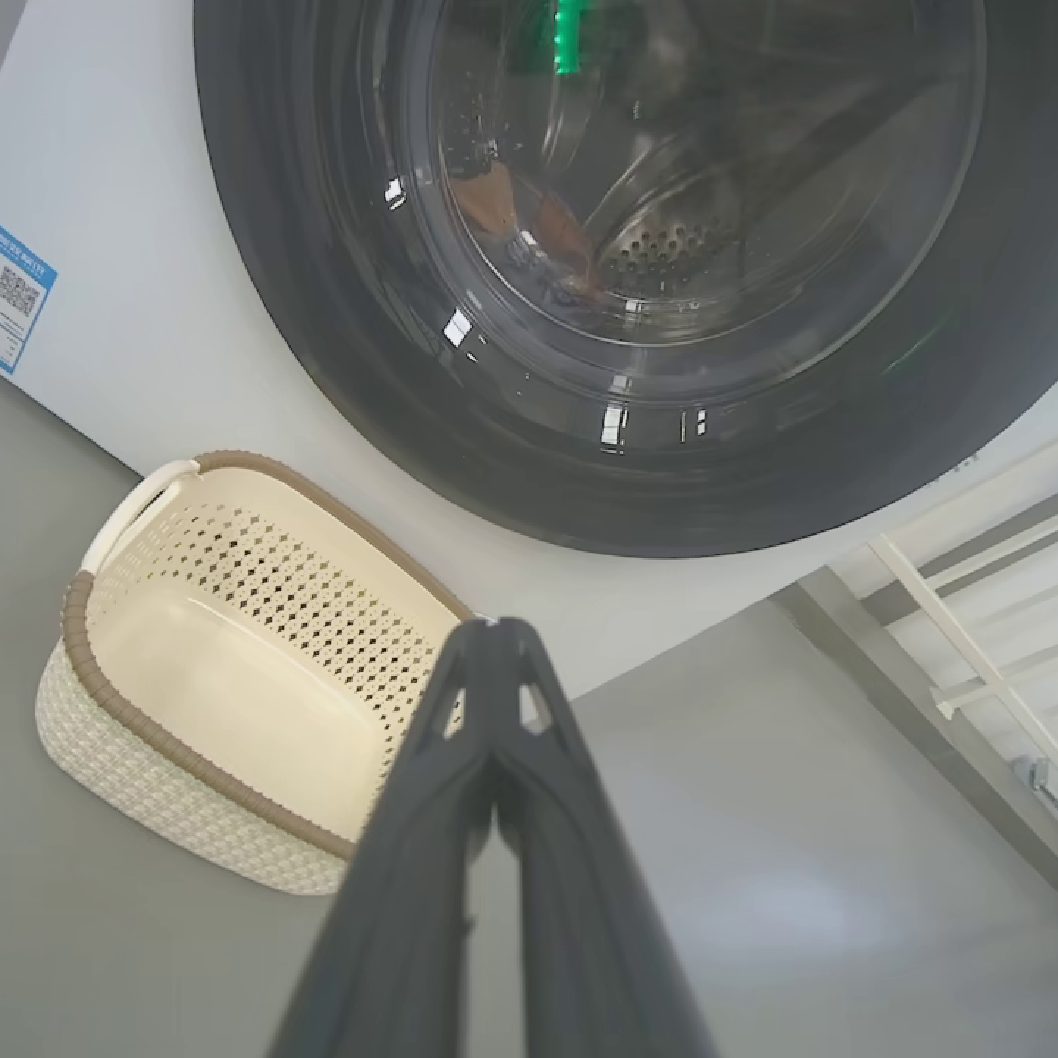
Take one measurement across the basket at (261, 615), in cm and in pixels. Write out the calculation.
Real span ~ 23.5 cm
Edge pixels: (156, 833), (321, 493)
Apparent span = sqrt((321 - 156)**2 + (833 - 493)**2) = 378 px
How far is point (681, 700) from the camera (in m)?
0.990
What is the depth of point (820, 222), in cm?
38.8
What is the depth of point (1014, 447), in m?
0.430
